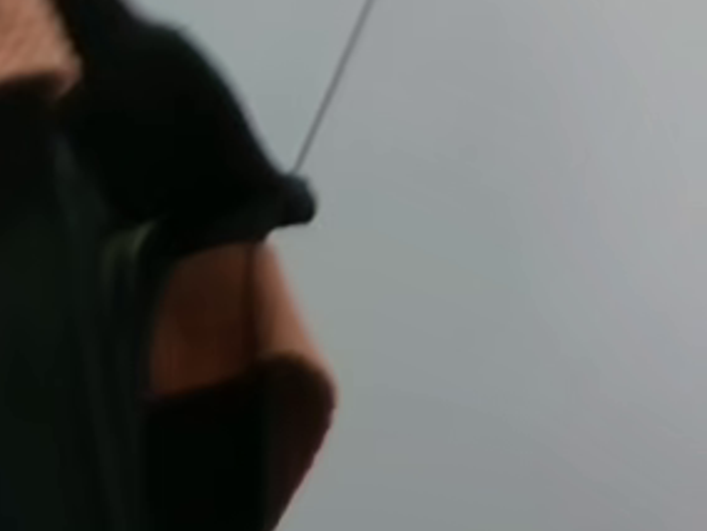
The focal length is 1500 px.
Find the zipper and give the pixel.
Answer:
[133,497]

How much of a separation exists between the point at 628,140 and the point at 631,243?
3.3cm

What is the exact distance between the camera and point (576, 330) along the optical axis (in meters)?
0.465

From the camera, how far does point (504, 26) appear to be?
1.657 feet

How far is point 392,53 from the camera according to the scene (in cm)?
51.7

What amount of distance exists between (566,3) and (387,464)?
6.24 inches

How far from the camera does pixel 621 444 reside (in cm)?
44.9

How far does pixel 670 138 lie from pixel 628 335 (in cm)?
6.2

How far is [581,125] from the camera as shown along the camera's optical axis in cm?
48.4

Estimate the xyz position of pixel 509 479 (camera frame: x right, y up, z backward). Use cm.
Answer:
(4.7, -6.5, -45.9)

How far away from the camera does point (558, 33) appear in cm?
49.6

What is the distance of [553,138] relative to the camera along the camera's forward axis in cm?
48.6

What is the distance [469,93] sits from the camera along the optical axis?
503 millimetres

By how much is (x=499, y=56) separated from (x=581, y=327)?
0.097 metres

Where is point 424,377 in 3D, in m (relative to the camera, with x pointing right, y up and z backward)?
(0.022, -0.036, -0.479)
